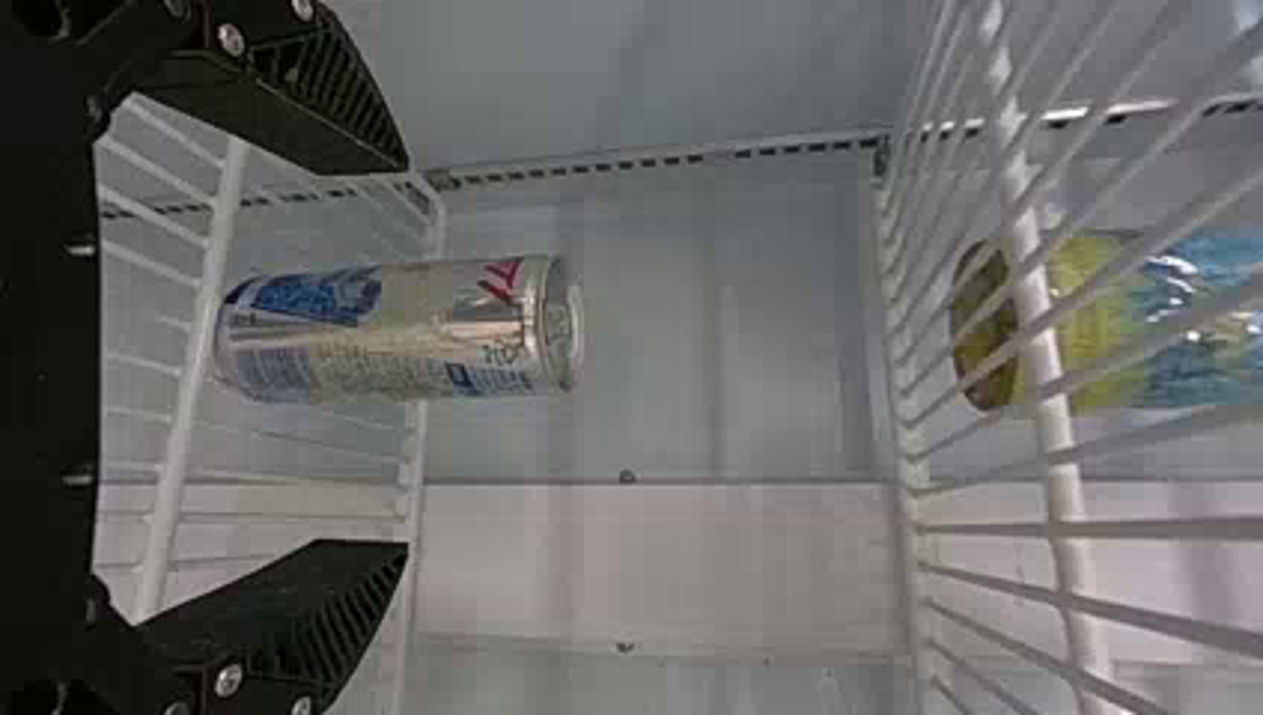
How wide does the hand have to open to take the silver can? Report lengths in mm.
=> 50 mm
how long is the silver can
Report lengths in mm.
=> 138 mm
